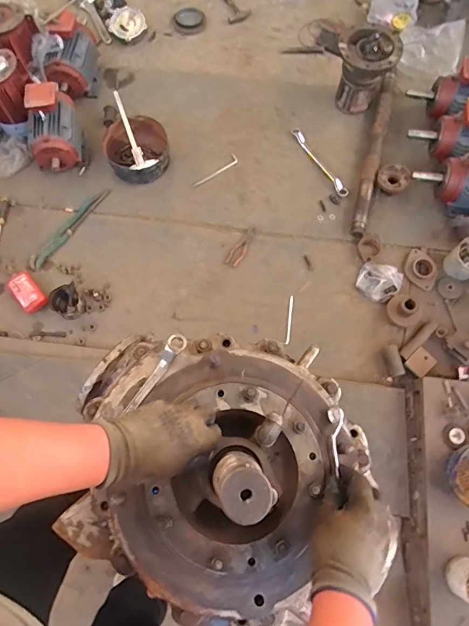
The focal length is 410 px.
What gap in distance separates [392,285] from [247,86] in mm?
1196

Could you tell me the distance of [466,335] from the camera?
1.394 metres

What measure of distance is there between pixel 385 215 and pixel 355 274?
30.1cm

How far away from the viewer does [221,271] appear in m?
1.506

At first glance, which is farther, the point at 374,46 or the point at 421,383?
the point at 374,46

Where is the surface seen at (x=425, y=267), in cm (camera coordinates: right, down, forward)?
(69.0, -16.3, 148.6)

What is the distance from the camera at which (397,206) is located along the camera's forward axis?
5.367 ft

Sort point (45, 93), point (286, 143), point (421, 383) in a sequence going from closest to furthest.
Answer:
point (421, 383)
point (45, 93)
point (286, 143)

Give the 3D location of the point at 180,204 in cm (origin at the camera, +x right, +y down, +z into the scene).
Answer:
(-20.9, -41.8, 158.9)

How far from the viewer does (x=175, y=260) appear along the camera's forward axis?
151.1cm

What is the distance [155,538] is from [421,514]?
3.268 ft

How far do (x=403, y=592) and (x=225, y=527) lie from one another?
0.963 m

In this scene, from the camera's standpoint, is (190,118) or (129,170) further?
(190,118)

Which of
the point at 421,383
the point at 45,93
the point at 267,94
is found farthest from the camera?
the point at 267,94

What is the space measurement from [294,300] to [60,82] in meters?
1.326

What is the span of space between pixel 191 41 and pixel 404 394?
5.967 ft

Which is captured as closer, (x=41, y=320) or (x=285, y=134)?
(x=41, y=320)

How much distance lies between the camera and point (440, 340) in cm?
138.6

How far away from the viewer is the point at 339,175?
1652 millimetres

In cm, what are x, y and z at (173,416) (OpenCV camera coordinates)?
(-7.4, 12.5, 50.0)

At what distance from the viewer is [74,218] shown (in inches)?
61.29

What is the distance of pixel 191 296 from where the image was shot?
4.860 ft

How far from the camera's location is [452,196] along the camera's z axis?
153.7cm
